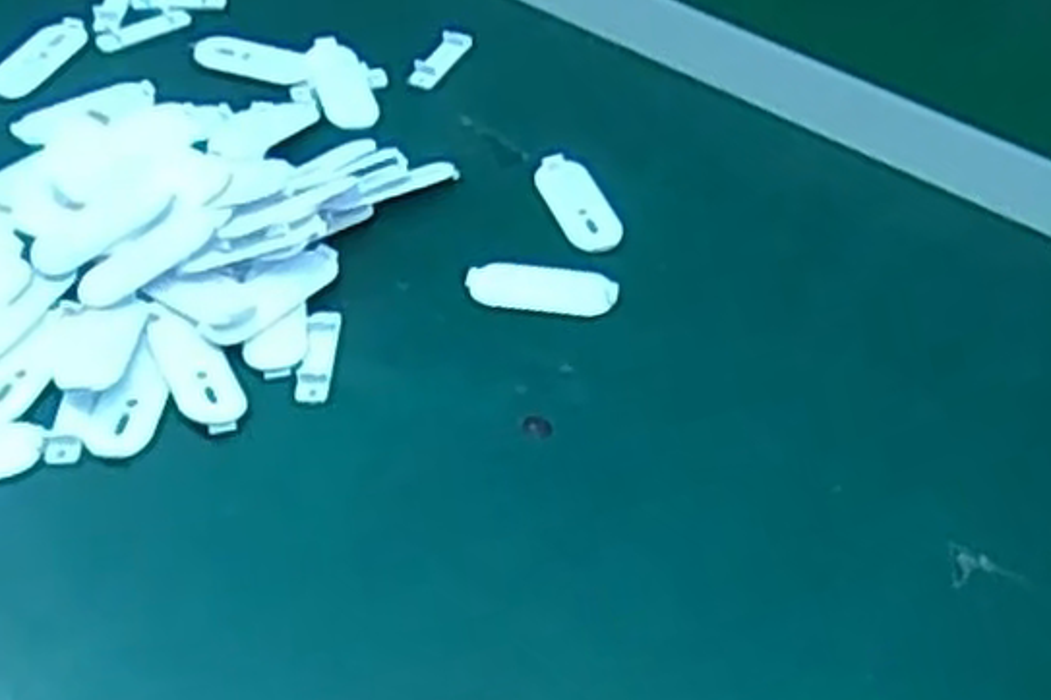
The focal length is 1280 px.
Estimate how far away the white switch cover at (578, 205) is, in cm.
46.4
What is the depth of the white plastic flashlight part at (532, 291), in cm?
43.6
